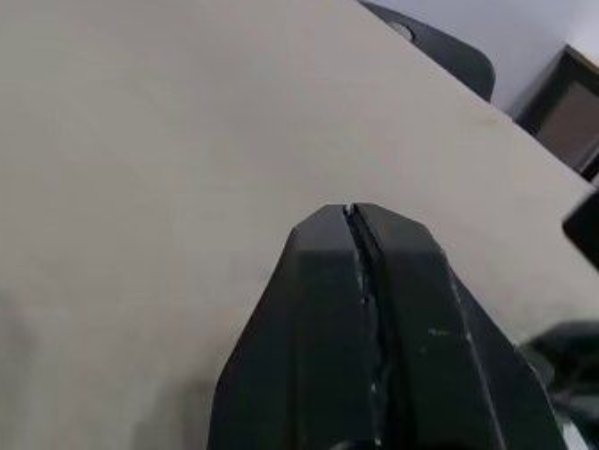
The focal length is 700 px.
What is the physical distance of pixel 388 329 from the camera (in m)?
0.070

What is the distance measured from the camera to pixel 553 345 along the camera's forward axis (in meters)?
0.214

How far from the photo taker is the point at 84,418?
0.188 metres

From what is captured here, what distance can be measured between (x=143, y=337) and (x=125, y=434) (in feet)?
0.119

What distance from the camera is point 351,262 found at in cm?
7.8

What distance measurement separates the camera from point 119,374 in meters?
0.206

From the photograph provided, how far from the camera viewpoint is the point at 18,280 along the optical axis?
209 mm

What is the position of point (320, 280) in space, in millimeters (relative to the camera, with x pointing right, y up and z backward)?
(2, -6, -75)

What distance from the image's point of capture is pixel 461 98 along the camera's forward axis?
0.703 m

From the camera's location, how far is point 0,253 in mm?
213

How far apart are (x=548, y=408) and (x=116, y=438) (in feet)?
0.483

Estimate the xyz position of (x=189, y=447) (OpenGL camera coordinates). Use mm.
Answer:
(-31, -62, -201)

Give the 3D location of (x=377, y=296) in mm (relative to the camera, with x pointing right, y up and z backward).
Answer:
(8, -7, -74)

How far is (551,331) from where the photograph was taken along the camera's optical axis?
0.219 metres
